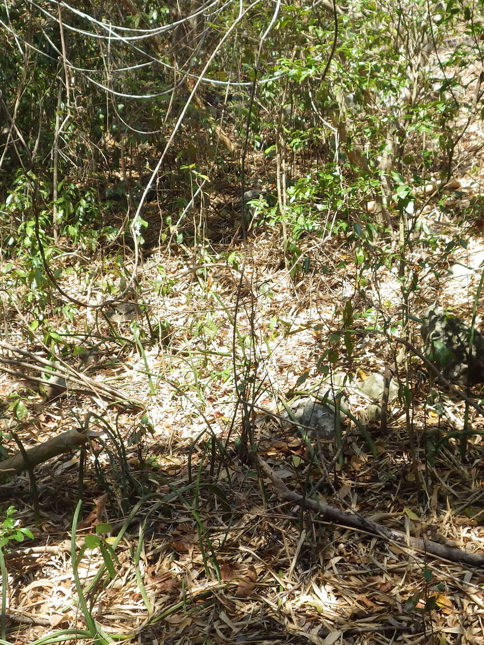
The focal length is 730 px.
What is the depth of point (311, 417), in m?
3.764
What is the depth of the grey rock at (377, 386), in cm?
399.4
